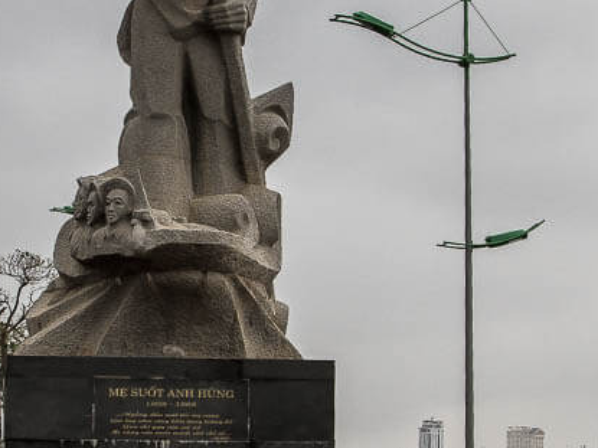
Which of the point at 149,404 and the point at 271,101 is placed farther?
the point at 271,101

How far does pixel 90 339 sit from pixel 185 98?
8.64 ft

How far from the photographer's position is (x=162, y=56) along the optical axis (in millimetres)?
15304

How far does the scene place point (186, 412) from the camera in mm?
13633

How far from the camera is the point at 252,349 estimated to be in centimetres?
1434

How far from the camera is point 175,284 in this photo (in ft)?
47.0

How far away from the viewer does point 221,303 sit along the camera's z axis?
47.1 ft

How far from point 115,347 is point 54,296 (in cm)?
103

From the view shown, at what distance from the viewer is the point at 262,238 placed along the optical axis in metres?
15.2

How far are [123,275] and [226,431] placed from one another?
1.85 metres

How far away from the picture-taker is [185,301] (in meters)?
14.4

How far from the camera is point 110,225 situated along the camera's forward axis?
46.7 ft

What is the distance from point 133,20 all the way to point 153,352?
335 centimetres

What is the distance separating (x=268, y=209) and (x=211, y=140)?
0.87m

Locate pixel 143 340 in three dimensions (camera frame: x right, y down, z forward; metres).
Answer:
(-1.40, 1.05, 14.43)

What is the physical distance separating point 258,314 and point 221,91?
2280 mm

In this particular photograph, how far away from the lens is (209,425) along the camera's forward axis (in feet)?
44.7

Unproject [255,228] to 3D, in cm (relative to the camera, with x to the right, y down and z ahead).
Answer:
(-41, 4, 1501)

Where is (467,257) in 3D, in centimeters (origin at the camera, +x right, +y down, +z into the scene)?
(255, 50, 2445)
